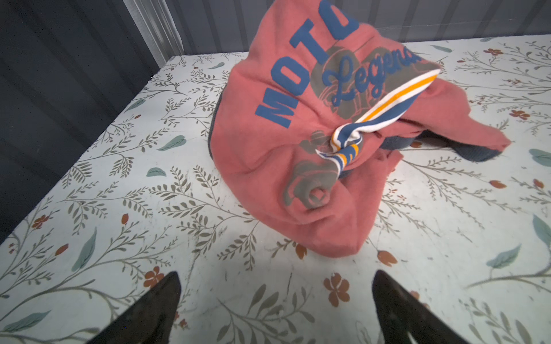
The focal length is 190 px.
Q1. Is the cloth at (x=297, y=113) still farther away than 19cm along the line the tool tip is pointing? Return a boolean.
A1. False

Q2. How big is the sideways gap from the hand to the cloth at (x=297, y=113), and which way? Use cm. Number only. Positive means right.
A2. +1.8

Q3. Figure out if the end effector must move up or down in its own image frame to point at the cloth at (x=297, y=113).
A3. up

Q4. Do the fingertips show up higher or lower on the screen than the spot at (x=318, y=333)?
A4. Higher

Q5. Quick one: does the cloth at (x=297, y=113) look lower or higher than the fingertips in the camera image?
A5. Higher

